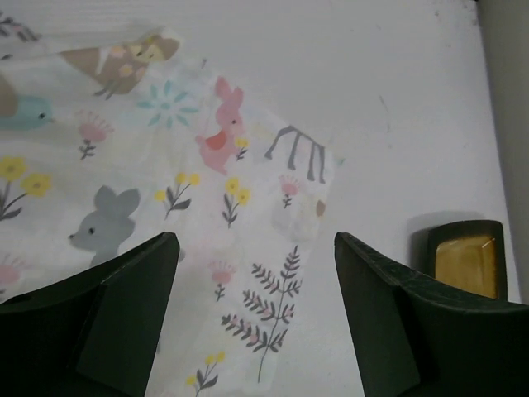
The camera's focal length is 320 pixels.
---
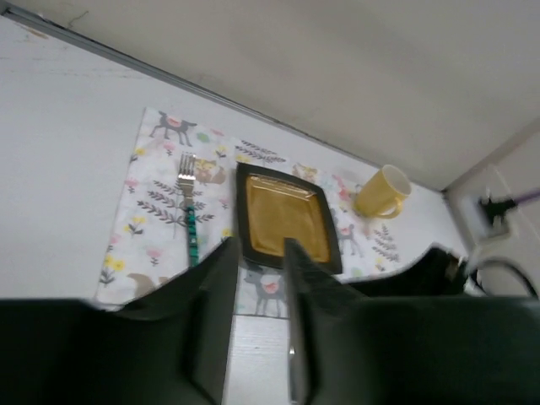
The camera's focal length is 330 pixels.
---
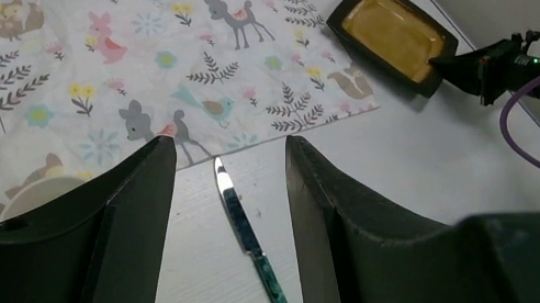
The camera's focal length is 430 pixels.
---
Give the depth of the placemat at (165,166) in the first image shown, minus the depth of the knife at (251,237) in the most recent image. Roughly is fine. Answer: -8 in
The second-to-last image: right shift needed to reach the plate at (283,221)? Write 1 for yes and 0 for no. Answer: 1
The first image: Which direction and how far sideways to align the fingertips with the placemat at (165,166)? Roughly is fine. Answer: left: 3 in
